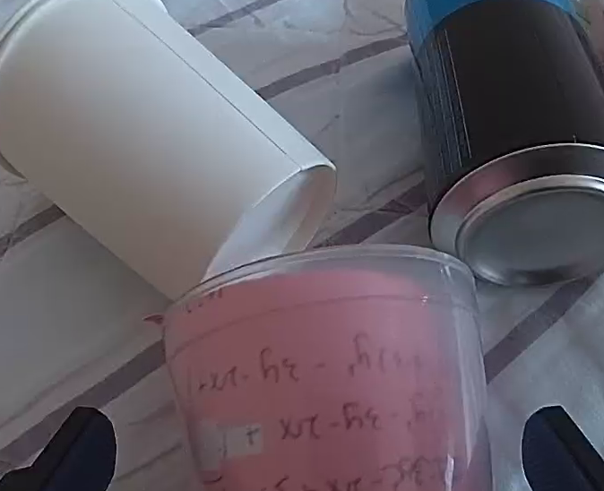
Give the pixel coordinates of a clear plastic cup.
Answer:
(335, 451)

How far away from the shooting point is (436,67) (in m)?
0.159

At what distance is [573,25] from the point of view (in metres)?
0.151

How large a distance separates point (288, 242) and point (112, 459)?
7.4cm

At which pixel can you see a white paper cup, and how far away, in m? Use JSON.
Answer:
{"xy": [140, 126], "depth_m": 0.128}

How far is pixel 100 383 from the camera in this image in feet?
0.476

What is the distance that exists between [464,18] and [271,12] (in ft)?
0.382

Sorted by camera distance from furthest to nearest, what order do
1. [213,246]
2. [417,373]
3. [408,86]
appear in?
1. [408,86]
2. [213,246]
3. [417,373]

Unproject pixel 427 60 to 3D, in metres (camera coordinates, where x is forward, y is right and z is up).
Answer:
(0.166, 0.040, 0.059)

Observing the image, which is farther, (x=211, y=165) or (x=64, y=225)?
(x=64, y=225)

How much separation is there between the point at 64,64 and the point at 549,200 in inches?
5.09

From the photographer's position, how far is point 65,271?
0.543 feet

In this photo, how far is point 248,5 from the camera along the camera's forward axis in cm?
24.7

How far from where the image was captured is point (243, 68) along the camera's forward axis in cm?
22.0

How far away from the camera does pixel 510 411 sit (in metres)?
0.140

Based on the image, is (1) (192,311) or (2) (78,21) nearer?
(1) (192,311)

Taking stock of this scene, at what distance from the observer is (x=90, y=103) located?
13.0 cm

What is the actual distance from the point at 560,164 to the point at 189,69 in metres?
0.095

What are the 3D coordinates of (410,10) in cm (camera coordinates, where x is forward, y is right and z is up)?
(19.3, 4.1, 8.9)
